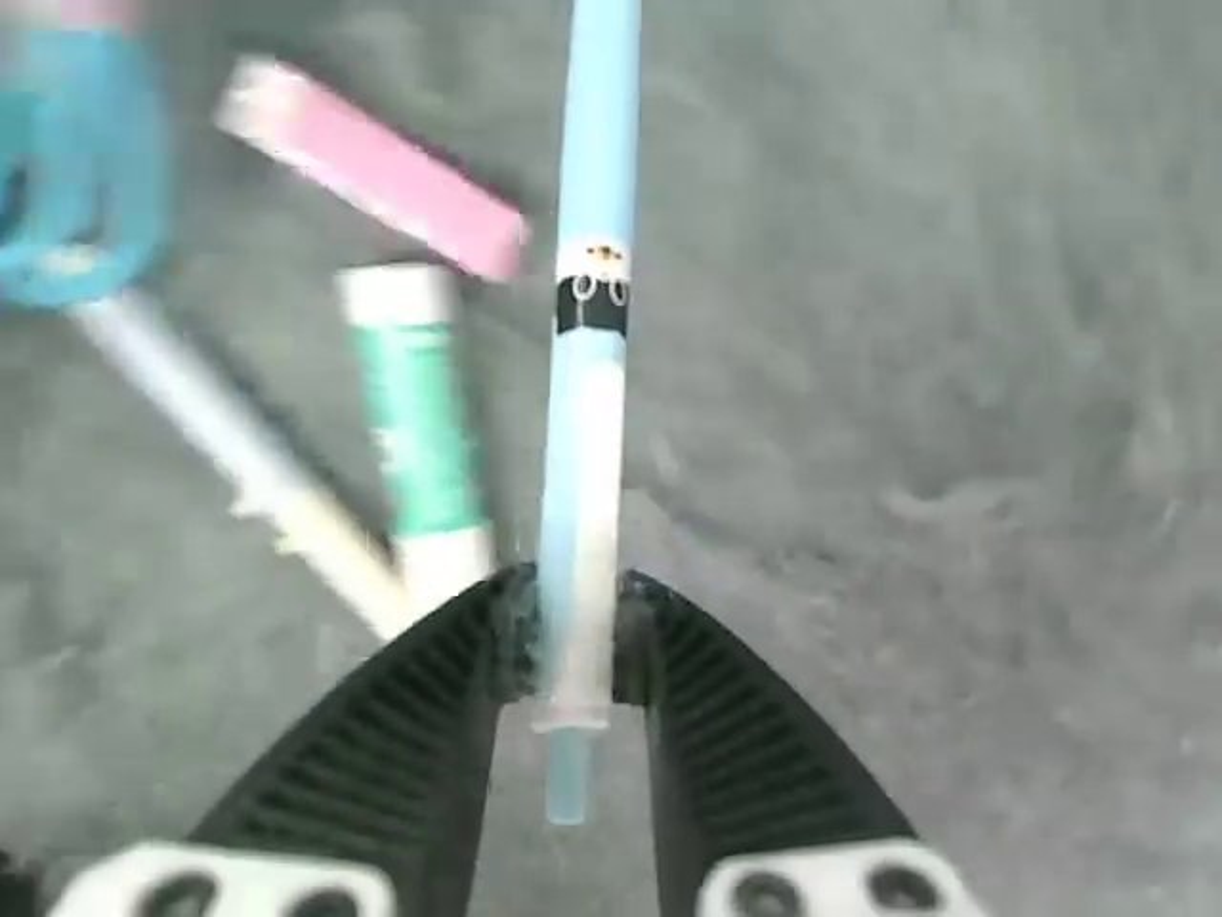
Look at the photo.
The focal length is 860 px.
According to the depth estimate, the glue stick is 19.6 cm from the camera.
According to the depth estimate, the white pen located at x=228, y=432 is 20.3 cm from the camera.
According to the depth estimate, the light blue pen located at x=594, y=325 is 13.1 cm from the camera.
